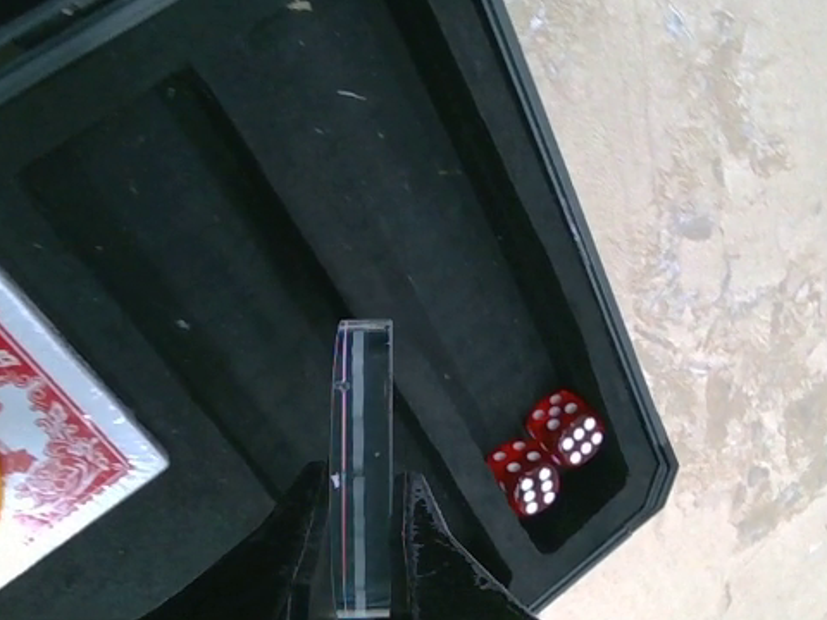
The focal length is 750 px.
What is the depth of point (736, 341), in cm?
31.9
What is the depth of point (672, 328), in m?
0.30
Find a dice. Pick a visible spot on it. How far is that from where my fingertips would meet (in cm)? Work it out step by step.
Where the fingertips would meet: at (370, 481), depth ≈ 14.8 cm
Dice: at (562, 424), depth ≈ 23.3 cm
Forward = object depth − fingertip depth = 23.3 − 14.8 = 8.5 cm
Right of the fingertips ≈ 5.6 cm
Down from the fingertips ≈ -0.4 cm
Straight-line distance = √(forward² + right² + down²) = √(8.5² + 5.6² + (-0.4)²) = 10.2 cm
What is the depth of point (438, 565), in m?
0.09
